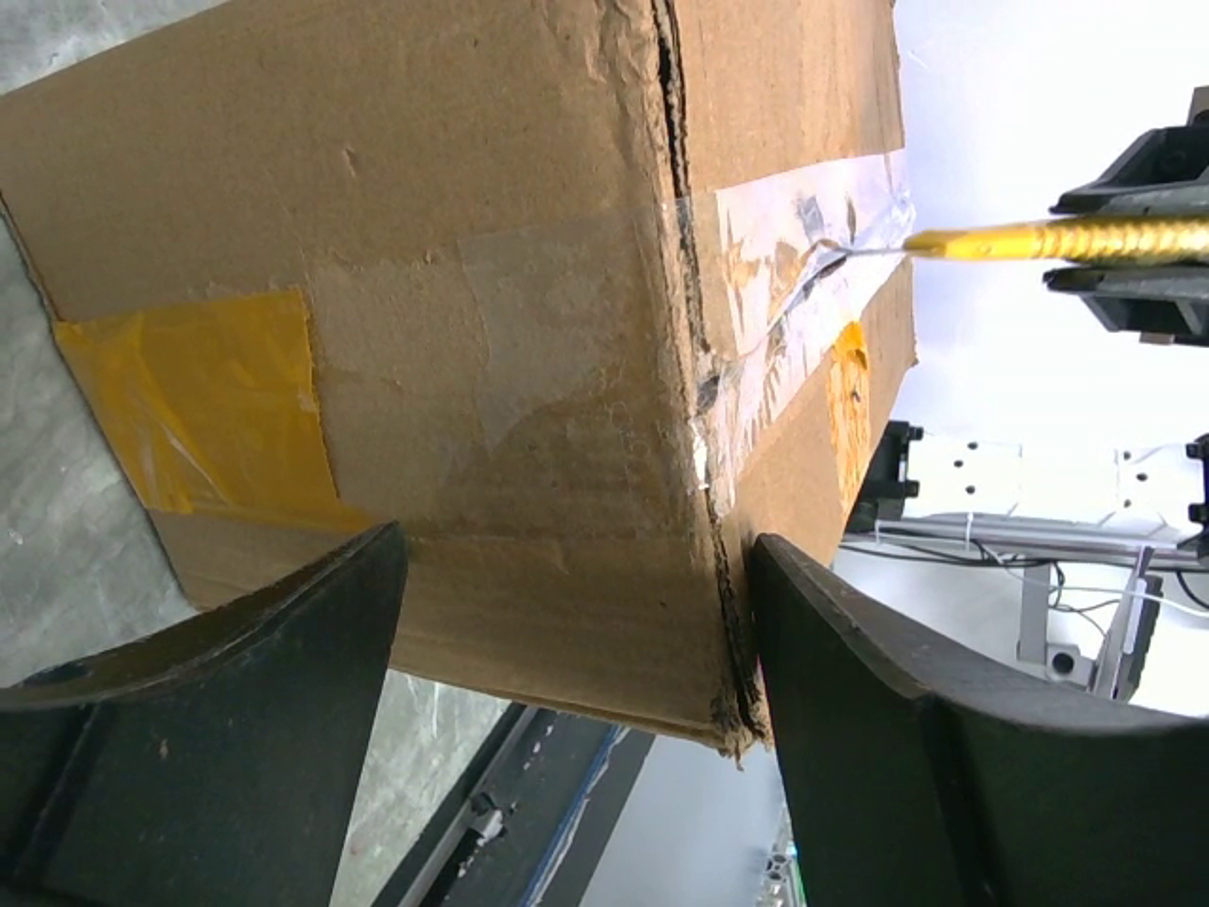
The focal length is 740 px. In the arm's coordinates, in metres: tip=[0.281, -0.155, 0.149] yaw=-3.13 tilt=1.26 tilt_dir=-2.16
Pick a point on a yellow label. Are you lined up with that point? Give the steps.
Yellow label: pixel (199, 388)
Spot straight below the gripper: (167, 517)
Error right in the image: about -0.025 m (as if seen from straight overhead; perspective puts the point's pixel right of the landing spot)
Error up in the image: about 0.033 m
Image right, in the arm's axes = (cos(yaw), sin(yaw)) = (cos(-3.13), sin(-3.13)) = (-1.000, -0.012)
Image up, in the arm's axes = (-sin(yaw), cos(yaw)) = (0.012, -1.000)
Move = error right * image right + error up * image up = -0.025 * (-1.000, -0.012) + 0.033 * (0.012, -1.000) = (0.025, -0.033) m
New position = tip + move = (0.281, -0.155) + (0.025, -0.033) = (0.306, -0.188) m
Length of the move = sqrt(0.025^2 + (-0.033)^2) = 0.041 m
Lined up (within 0.02 m)? 0.041 >= 0.02, so no
